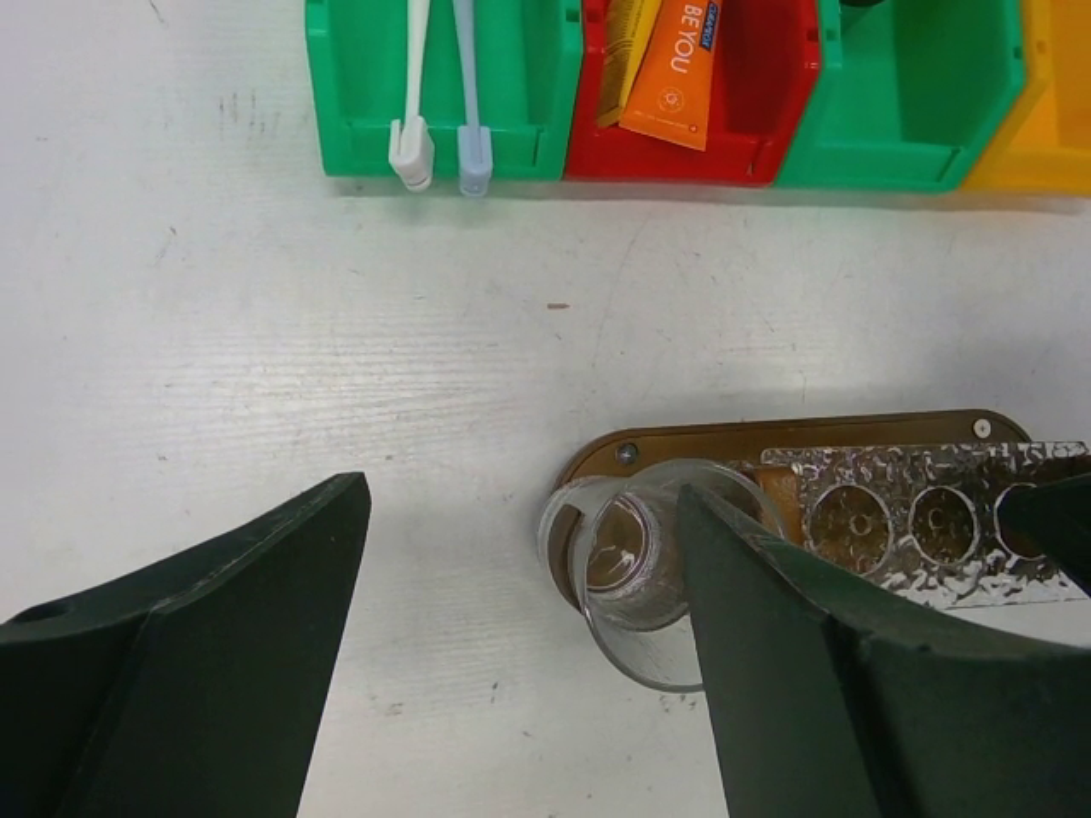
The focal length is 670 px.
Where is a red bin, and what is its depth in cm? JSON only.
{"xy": [767, 69], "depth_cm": 34.4}
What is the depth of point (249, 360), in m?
0.341
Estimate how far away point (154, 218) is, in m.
0.335
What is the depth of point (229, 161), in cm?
34.3
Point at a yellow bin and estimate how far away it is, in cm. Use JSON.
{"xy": [1040, 154], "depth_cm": 38.9}
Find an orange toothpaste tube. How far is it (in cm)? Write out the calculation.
Position in the image: (672, 92)
Edges: (642, 68), (711, 75)
Size in pixels = sqrt((711 - 642)^2 + (75 - 68)^2) = 69 px
Actual size: about 3.7 cm
Distance from the camera = focal length * actual size / size in pixels = 670 * 3.7 / 69 = 35.9 cm
